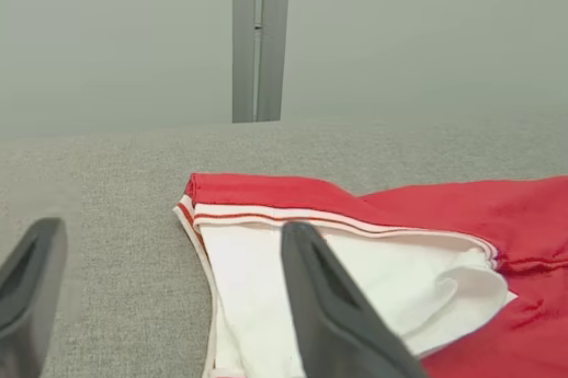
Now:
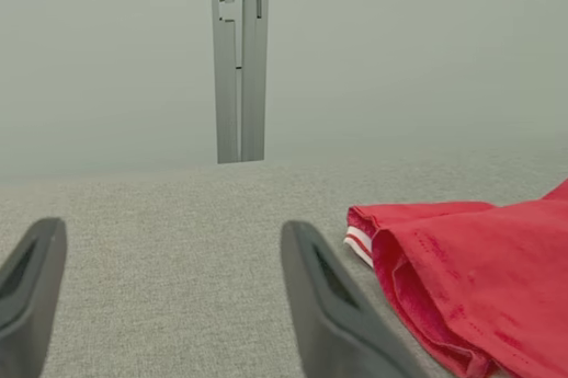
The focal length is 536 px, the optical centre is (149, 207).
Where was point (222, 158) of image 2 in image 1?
[236, 116]
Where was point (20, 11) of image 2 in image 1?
out of view
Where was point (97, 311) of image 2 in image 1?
[103, 272]
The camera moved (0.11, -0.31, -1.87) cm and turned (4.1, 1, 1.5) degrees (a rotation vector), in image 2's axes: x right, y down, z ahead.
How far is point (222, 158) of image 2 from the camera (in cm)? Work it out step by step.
Match in image 1: (236, 116)
Lens distortion: small
Corrected for the turn = (236, 116) rotated by (-4.1, -1, -1.5) degrees = (224, 153)
Shift in y = 153 - 158 = -5 px, too small to triangulate
Depth by eye ≈ 88.1 cm
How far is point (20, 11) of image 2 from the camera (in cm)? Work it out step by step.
Match in image 1: out of view, so can't triangulate
Depth by eye ≈ 76.6 cm
